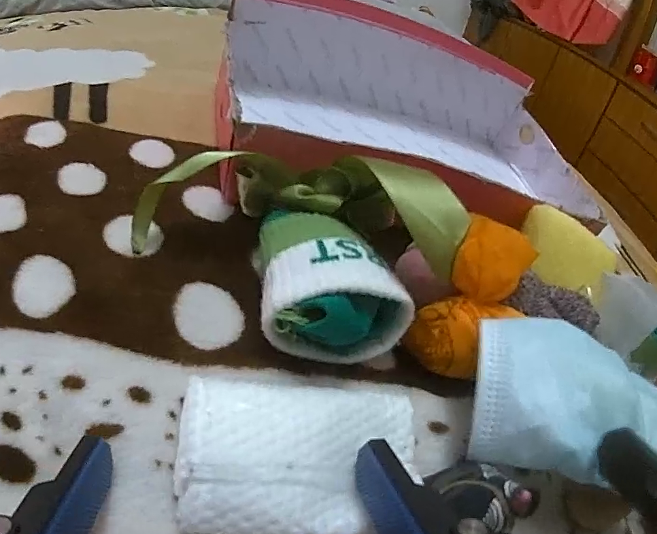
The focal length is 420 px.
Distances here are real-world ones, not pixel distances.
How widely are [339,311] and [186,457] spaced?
2.54 inches

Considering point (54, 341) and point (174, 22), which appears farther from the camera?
point (174, 22)

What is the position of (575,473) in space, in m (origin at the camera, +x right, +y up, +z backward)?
(0.096, -0.067, -0.119)

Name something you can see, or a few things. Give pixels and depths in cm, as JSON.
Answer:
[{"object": "green ribbon", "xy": [411, 203], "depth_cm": 14.2}, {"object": "folded white towel", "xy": [288, 462], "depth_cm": 10.0}, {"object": "rolled green-and-white sock", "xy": [330, 305], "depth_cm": 13.2}]

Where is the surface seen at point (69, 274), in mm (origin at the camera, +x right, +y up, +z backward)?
(-97, 0, -135)

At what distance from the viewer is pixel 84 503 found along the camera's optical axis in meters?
0.073

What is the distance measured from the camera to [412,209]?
141 millimetres

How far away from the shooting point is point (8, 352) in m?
0.105

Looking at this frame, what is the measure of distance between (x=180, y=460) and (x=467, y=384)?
0.125 metres

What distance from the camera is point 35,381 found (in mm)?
104

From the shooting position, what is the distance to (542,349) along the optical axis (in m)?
0.135

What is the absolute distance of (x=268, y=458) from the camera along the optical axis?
9.9 cm

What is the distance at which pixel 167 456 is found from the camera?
105 millimetres

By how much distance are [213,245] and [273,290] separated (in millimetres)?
53

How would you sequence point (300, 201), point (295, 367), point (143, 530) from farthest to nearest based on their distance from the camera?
point (300, 201), point (295, 367), point (143, 530)

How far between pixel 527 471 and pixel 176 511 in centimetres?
14.2

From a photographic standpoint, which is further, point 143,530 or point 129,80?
point 129,80

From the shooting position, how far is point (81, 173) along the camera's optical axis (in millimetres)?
179
